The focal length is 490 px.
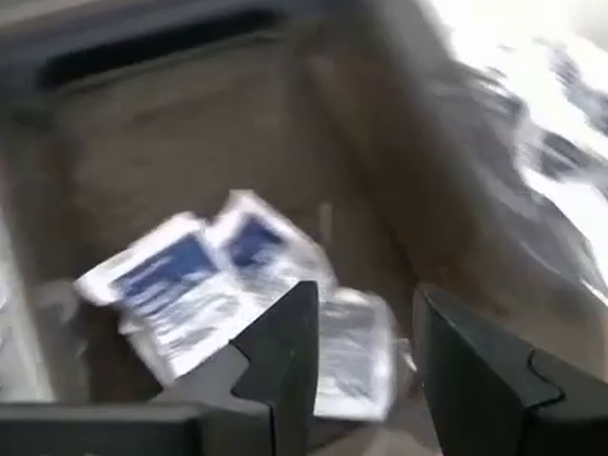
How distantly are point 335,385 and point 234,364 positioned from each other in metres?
0.122

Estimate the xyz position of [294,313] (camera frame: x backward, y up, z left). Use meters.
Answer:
(-0.088, -0.015, 0.002)

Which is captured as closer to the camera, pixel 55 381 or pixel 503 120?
pixel 55 381

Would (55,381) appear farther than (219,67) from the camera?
No

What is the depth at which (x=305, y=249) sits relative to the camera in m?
0.184

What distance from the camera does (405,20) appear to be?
161mm

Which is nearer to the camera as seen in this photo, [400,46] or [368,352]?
[400,46]

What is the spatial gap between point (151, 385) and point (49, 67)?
0.419 feet

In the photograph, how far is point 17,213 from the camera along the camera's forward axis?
0.487ft

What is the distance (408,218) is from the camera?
204mm

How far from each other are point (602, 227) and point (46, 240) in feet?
0.681

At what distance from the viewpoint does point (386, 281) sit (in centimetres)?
20.3

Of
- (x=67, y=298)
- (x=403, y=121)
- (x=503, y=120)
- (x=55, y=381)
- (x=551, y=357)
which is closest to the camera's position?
(x=551, y=357)

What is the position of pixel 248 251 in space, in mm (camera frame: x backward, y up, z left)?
(-183, -9, 20)

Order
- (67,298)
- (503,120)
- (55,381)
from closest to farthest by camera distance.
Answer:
(55,381)
(67,298)
(503,120)

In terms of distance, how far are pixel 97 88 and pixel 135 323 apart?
10.2cm

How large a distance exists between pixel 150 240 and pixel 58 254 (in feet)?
0.098

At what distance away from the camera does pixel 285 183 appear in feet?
0.687

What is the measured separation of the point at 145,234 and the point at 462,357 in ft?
0.484

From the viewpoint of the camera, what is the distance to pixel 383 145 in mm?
203

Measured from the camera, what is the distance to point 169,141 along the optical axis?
0.207 metres

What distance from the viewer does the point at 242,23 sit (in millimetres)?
216

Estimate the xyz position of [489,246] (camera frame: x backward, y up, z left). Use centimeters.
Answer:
(-16.1, -0.6, -6.3)
